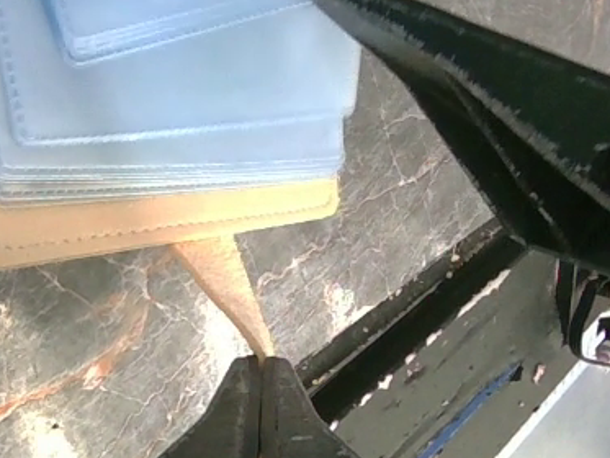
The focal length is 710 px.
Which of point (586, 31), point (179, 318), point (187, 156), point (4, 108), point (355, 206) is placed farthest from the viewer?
point (586, 31)

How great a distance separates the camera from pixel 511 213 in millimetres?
172

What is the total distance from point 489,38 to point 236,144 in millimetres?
54

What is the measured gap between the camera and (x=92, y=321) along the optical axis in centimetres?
16.7

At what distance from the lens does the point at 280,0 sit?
0.151 meters

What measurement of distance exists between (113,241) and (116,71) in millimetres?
32

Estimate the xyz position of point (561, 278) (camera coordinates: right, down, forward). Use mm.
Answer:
(134, 27, 378)

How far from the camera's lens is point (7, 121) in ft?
0.386

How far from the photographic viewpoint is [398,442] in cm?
29.7

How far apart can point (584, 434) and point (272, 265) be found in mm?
374

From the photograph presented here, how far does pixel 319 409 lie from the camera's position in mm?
255

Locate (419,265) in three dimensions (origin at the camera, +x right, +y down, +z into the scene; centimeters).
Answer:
(4.3, 1.4, 27.3)

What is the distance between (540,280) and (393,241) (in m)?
0.140

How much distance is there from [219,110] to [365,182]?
9.5 cm

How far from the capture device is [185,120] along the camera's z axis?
0.141 m

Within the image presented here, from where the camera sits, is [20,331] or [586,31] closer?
[20,331]

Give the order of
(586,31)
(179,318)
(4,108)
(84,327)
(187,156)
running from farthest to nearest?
(586,31)
(179,318)
(84,327)
(187,156)
(4,108)

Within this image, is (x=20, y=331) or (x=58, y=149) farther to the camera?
(x=20, y=331)

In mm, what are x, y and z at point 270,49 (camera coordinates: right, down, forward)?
(-8, -37, 152)

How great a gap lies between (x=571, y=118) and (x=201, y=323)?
0.113m

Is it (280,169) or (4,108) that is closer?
(4,108)

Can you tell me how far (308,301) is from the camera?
22.8cm

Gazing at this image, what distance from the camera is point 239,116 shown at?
150 mm
